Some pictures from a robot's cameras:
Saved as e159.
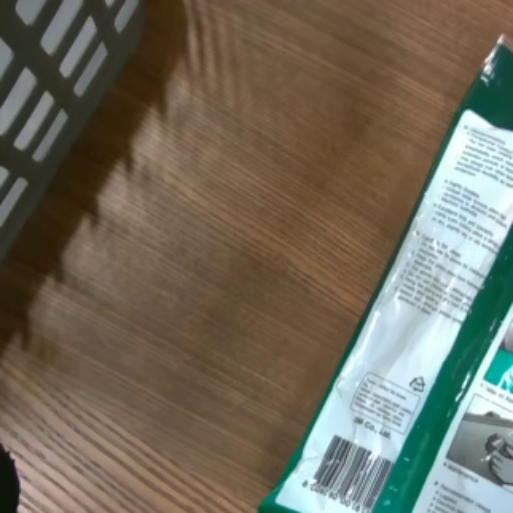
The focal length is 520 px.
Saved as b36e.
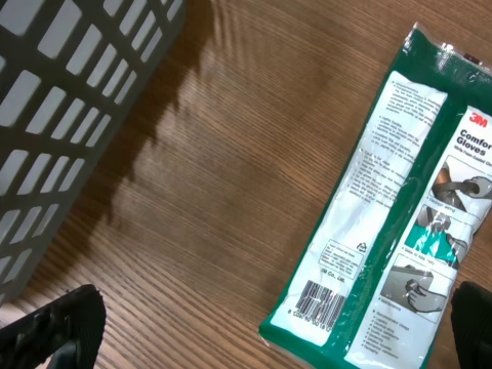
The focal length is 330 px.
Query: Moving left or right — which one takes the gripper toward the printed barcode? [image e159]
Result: right
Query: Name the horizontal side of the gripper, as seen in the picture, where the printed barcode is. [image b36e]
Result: right
